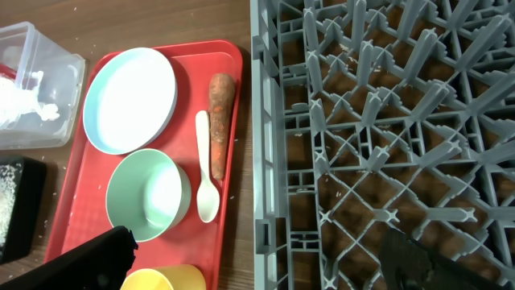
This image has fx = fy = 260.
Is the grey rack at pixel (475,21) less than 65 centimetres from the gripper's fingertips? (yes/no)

Yes

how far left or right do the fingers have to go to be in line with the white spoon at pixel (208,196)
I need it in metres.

0.064 metres left or so.

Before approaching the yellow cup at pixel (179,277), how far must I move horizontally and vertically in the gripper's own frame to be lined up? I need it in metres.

It's 0.086 metres left and 0.188 metres down.

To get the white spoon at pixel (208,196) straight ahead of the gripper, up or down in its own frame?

The gripper should go down.

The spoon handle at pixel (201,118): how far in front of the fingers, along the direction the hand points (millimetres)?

That'd be 291 millimetres.

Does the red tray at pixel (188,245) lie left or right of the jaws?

Easy: left.

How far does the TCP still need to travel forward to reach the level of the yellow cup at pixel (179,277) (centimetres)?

The yellow cup at pixel (179,277): 13.2 centimetres.

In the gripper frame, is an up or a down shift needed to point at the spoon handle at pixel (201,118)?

The gripper should go down.

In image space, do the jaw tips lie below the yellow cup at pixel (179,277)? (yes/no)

No.

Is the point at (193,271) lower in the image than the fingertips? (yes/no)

Yes.

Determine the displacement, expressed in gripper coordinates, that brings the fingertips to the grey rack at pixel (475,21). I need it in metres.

Move the gripper 0.245 metres right, 0.076 metres up and 0.250 metres forward.

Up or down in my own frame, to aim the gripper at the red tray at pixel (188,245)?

In the end effector's frame, pointing straight at the red tray at pixel (188,245) requires the gripper to move down.

